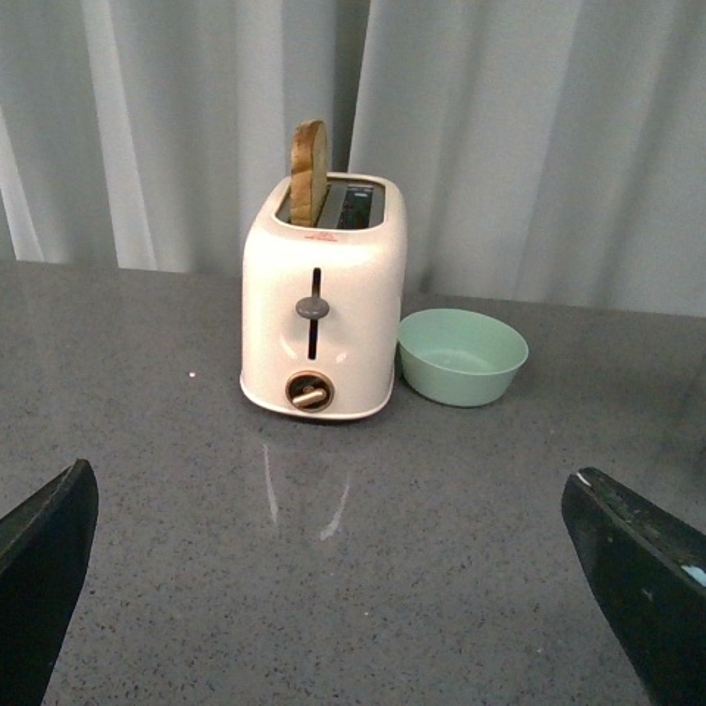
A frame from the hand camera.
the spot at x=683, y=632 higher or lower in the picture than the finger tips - lower
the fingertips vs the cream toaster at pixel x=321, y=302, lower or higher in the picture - lower
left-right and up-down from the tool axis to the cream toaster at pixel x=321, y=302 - right 1in, down 4in
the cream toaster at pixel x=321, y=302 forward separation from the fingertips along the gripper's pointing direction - 12in
